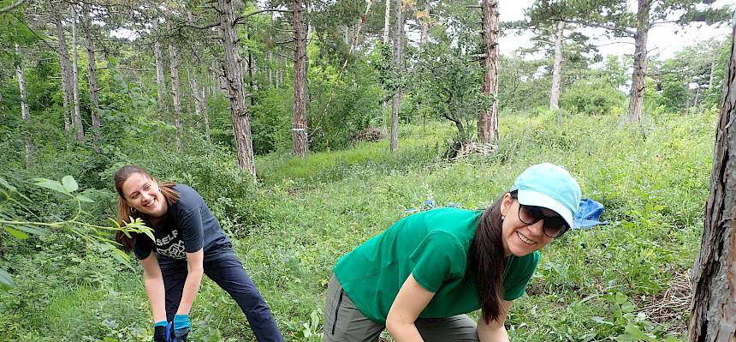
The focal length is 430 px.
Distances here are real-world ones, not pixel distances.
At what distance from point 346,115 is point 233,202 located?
924cm

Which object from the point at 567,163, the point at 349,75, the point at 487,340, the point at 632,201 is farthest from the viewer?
the point at 349,75

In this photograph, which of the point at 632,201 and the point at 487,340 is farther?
the point at 632,201

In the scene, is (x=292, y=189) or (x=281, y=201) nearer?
(x=281, y=201)

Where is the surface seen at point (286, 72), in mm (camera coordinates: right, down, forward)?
(-3619, -4358, 18922)

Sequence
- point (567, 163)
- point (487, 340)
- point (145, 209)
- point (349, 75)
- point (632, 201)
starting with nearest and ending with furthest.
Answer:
point (487, 340) → point (145, 209) → point (632, 201) → point (567, 163) → point (349, 75)

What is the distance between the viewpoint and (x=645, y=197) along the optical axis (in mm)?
3828

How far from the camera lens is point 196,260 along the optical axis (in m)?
2.51

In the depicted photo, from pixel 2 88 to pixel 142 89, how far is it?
22.8 ft

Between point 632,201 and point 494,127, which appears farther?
point 494,127

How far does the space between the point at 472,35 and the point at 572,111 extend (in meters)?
6.61

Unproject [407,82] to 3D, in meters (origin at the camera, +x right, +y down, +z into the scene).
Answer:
(0.88, -1.95, 9.45)

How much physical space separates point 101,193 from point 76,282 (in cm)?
114

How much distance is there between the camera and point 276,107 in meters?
16.8

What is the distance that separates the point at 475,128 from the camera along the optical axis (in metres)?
9.34

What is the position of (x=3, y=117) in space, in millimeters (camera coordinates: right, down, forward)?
(-5965, -883, 7000)

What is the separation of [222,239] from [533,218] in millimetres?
2167

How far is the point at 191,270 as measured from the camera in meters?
2.53

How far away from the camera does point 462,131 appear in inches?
358

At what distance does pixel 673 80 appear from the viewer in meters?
26.1

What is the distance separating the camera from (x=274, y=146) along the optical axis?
17031mm

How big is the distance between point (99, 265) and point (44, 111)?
674 inches

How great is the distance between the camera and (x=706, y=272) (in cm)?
122
